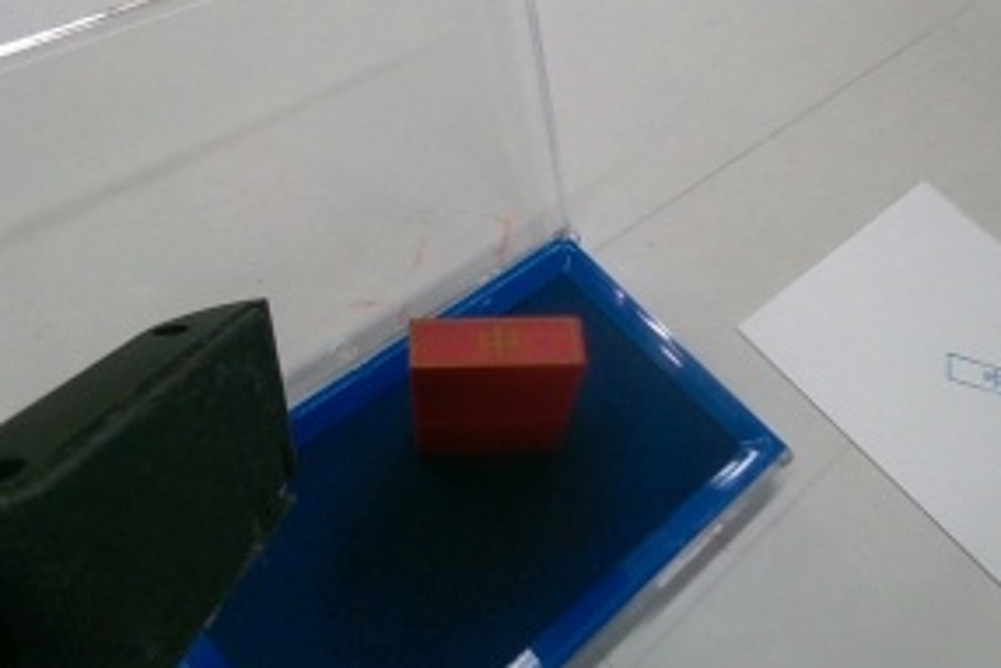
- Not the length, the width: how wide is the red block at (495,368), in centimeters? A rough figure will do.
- 3 centimeters
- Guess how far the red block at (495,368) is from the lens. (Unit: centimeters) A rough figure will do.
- 14 centimeters
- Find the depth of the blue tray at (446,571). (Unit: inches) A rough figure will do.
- 6 inches
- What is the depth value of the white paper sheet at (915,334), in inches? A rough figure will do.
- 9 inches
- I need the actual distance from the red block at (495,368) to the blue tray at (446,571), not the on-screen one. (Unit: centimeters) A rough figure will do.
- 5 centimeters
